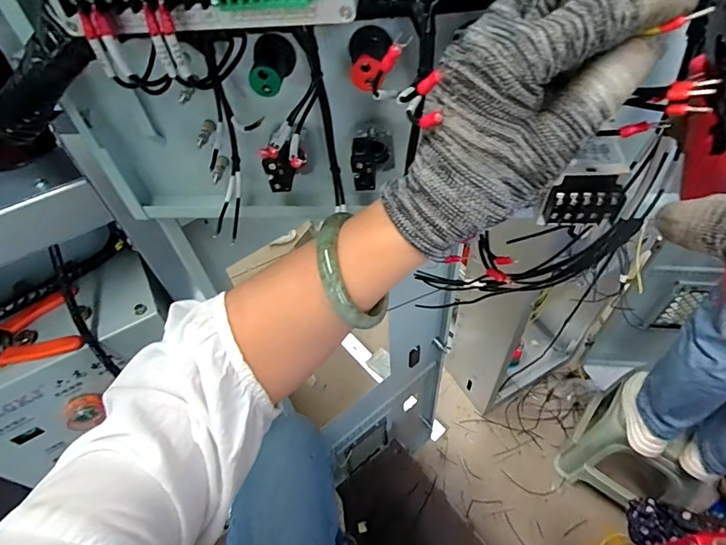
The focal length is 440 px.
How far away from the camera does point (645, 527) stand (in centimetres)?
110.8

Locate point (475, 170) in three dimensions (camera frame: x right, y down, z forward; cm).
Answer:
(5.0, -4.5, 19.6)

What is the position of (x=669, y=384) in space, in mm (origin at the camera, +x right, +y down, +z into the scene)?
(766, 279, 1115)

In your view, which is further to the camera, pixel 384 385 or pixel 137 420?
pixel 384 385

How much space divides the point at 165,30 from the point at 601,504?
71.94 inches

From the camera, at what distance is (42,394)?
472 millimetres

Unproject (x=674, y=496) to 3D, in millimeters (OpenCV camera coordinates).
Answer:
(922, 662, 1322)

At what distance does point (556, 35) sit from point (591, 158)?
0.439 ft

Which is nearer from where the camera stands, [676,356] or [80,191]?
[80,191]

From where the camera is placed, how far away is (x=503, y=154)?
19.0 cm

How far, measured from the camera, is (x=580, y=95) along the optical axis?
0.19m

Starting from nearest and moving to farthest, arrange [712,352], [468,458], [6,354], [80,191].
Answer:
[80,191]
[6,354]
[712,352]
[468,458]

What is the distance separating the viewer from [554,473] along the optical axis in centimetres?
162.3

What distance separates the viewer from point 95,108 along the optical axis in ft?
1.06

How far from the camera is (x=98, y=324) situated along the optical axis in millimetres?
487

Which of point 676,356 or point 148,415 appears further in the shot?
point 676,356

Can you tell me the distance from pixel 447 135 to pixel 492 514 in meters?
1.69

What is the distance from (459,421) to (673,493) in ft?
2.28

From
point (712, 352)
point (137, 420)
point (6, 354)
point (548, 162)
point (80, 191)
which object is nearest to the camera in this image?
point (548, 162)

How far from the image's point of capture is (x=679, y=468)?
4.047 feet

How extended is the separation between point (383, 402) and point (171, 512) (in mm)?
951

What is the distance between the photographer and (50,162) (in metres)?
0.40

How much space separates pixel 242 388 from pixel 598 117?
240mm
